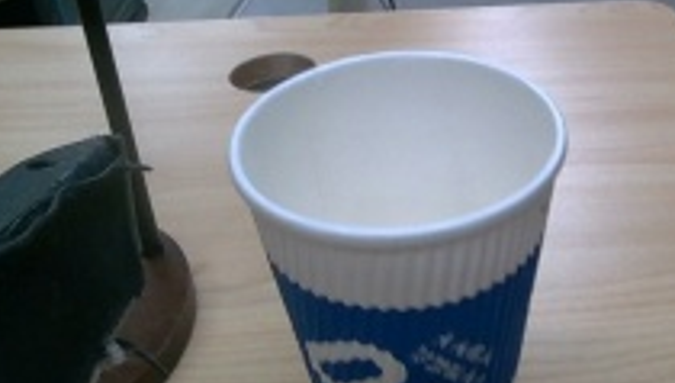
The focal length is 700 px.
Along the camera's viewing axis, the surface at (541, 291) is 24.2 cm out.
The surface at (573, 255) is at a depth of 25.4 cm.
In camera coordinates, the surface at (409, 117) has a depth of 20.0 cm.
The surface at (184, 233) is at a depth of 29.1 cm.
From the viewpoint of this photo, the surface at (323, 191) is 20.0 cm away.
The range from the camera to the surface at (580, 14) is 42.9 cm.
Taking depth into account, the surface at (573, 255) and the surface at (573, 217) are 2.3 cm apart.
